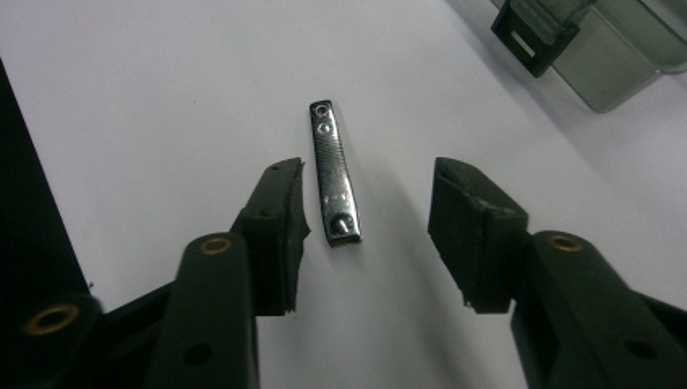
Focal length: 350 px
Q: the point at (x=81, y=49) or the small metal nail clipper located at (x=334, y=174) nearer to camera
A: The small metal nail clipper located at (x=334, y=174), I think.
